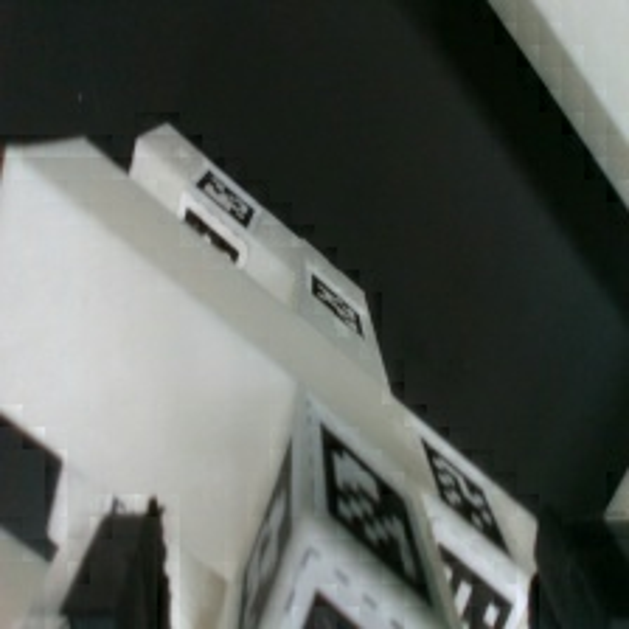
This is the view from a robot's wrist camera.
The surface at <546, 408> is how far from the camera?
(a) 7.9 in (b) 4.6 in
(a)
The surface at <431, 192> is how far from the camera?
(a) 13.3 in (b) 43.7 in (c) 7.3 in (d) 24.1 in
(c)
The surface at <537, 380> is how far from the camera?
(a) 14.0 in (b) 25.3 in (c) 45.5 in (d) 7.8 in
(d)
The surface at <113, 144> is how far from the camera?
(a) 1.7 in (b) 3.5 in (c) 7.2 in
(c)
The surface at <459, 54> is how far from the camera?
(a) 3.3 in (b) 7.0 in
(b)
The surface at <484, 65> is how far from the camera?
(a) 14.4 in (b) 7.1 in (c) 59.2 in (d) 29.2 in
(b)
